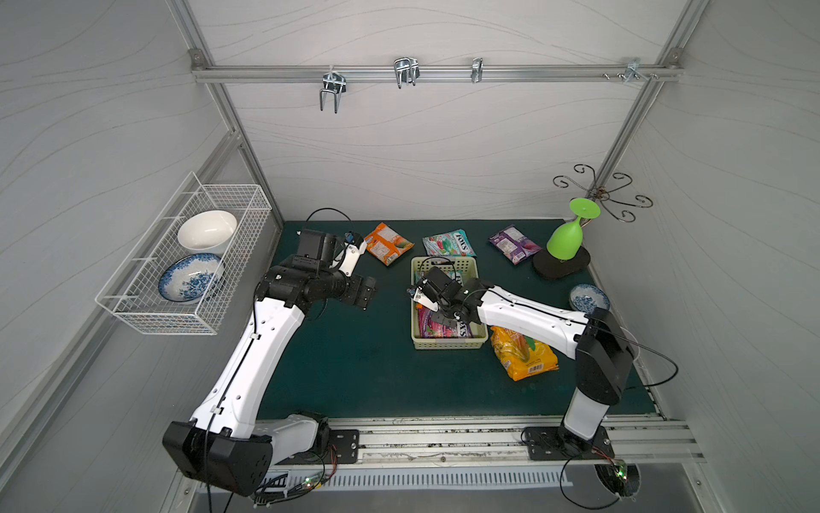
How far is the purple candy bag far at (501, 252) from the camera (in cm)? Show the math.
Physical span: about 14.3 cm
Endpoints: (487, 238), (515, 265)
Span in pixels = sqrt((515 - 487)^2 + (265 - 238)^2) = 39 px
Focal length: about 310 px
Depth = focal length * physical span / span in pixels = 310 * 14.3 / 39 = 113.7 cm
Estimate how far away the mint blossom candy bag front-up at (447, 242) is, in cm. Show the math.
Physical span: about 18.2 cm
Endpoints: (423, 242), (471, 242)
Span in pixels = 471 - 423 = 48 px
Depth = focal length * physical span / span in pixels = 310 * 18.2 / 48 = 117.5 cm
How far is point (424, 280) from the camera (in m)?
0.73
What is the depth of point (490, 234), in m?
1.19
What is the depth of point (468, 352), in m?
0.89
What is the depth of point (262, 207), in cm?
78.6
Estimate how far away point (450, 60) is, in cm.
83.8
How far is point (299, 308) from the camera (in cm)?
48.6
